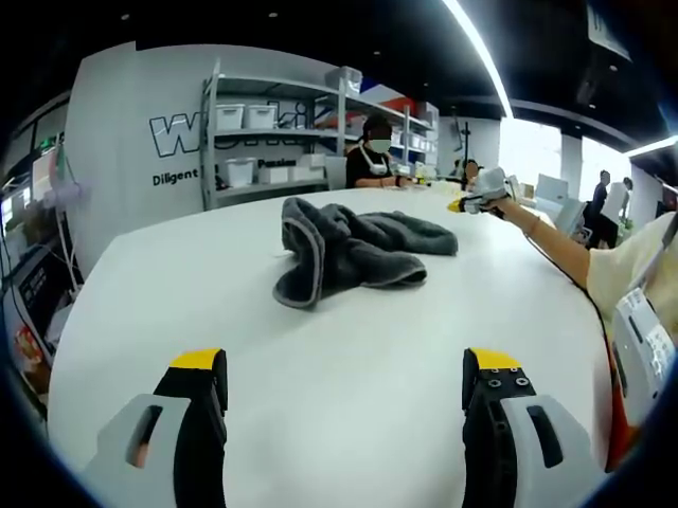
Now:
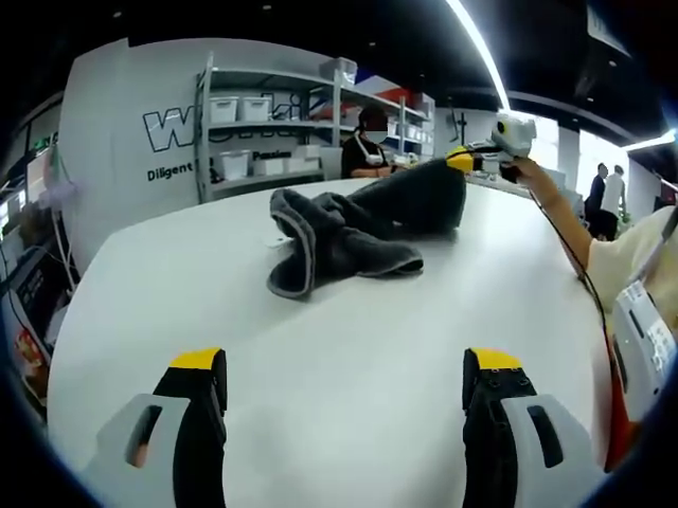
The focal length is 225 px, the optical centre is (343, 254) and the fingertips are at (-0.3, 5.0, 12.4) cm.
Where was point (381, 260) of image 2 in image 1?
[385, 272]
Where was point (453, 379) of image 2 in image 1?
[454, 384]
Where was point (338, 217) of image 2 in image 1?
[345, 228]
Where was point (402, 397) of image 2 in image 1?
[404, 402]
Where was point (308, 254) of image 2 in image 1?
[318, 265]
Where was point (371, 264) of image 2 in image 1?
[375, 275]
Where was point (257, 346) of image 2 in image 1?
[261, 354]
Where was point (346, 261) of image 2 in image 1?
[351, 273]
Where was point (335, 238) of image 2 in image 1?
[339, 250]
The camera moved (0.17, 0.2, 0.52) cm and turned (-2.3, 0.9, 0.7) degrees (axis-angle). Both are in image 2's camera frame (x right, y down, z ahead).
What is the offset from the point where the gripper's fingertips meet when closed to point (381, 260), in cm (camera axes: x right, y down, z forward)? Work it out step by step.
Match in image 1: (385, 272)
Lens distortion: small
Corrected for the turn = (385, 272) rotated by (2.3, -0.9, -0.7) degrees = (381, 262)
Shift in y = 262 - 260 = 2 px, too small to triangulate
Estimated depth ≈ 29.4 cm
Right of the camera = (x - centre x) · depth / focal length = (381 - 343) · 29.4 / 225 = 5.0 cm
Down from the camera = (y - centre y) · depth / focal length = (260 - 254) · 29.4 / 225 = 0.8 cm
From the fingertips = (right, down, depth) - fingertips = (5.0, 0.8, 29.4) - (-0.3, 5.0, 12.4) = (5.3, -4.2, 17.0) cm
Between the fingers? no
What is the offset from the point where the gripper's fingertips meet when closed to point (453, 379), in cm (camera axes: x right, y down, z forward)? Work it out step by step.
Match in image 1: (454, 384)
Lens distortion: too large to triangulate
Estimated depth ≈ 15.3 cm
Right of the camera ≈ 9.4 cm
Down from the camera ≈ 10.6 cm
From the fingertips = (right, down, depth) - fingertips = (9.4, 10.6, 15.3) - (-0.3, 5.0, 12.4) = (9.7, 5.6, 2.9) cm
Between the fingers? no
